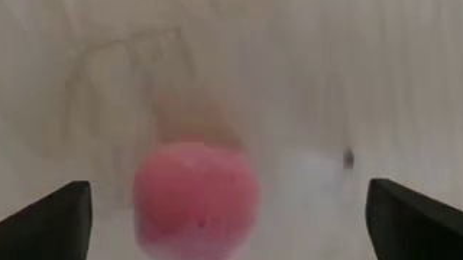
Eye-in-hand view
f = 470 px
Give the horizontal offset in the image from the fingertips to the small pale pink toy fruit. 0.7 cm left.
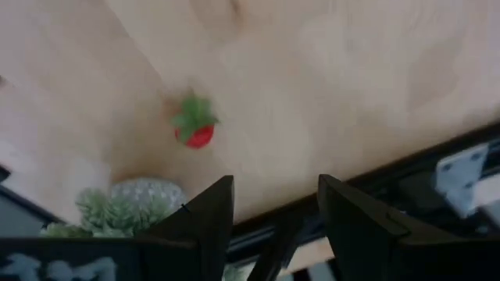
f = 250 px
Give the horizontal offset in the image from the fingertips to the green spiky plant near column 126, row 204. 10.6 cm left.
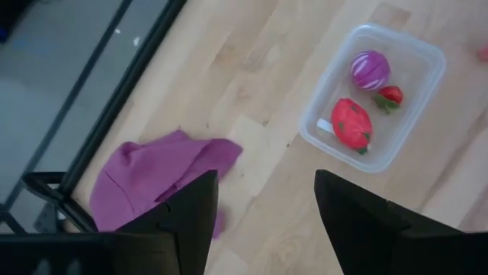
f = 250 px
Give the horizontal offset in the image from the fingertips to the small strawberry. 17.8 cm right.
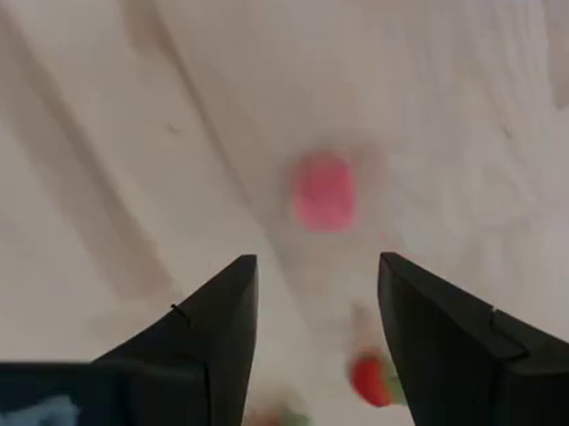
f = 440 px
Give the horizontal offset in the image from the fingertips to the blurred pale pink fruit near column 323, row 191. 1.1 cm right.
